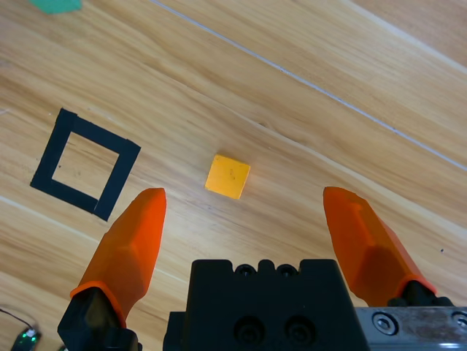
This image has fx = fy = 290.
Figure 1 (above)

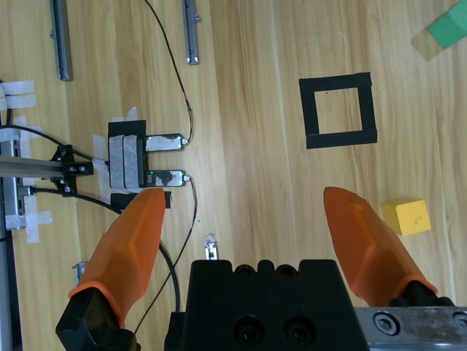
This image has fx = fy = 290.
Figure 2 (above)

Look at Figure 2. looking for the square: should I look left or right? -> right
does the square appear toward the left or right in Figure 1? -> left
